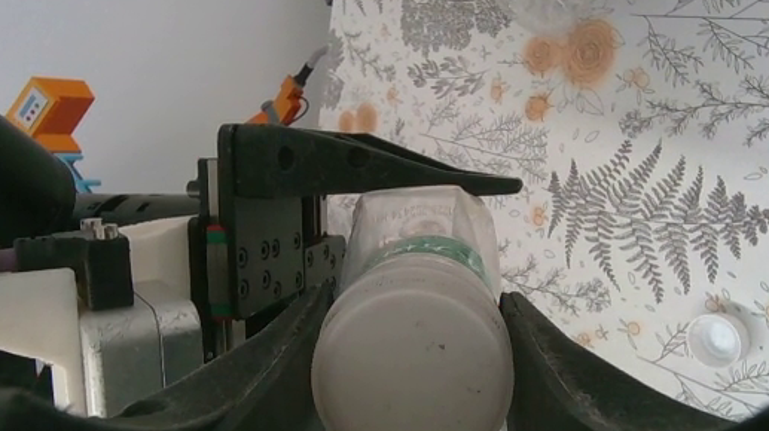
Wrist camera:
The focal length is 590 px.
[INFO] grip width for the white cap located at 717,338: 0.034 m.
